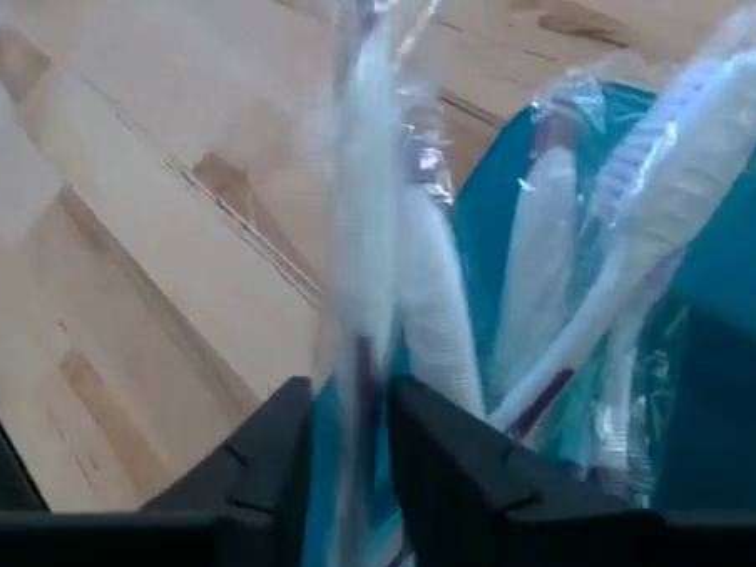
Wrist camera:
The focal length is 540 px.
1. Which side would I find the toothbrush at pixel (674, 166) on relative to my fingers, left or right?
right
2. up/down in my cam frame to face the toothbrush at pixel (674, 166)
up
